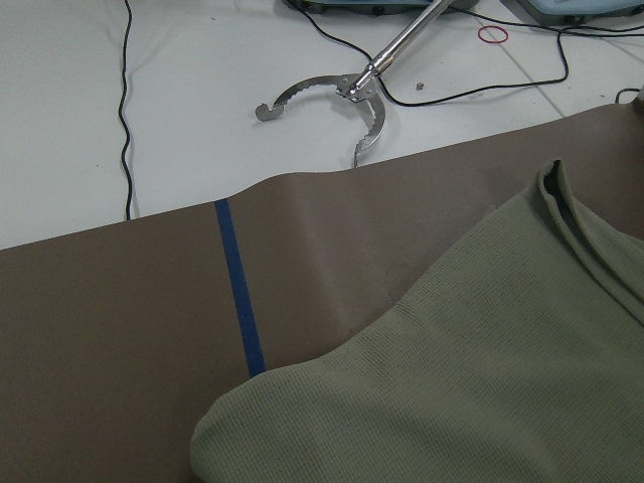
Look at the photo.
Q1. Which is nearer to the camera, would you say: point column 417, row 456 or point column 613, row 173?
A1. The closer one is point column 417, row 456.

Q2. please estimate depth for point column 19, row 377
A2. Approximately 28.3 centimetres.

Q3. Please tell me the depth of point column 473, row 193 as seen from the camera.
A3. About 35.5 centimetres.

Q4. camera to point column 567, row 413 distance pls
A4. Roughly 26.2 centimetres from the viewpoint.

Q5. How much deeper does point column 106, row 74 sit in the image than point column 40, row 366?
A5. 33.7 centimetres more distance.

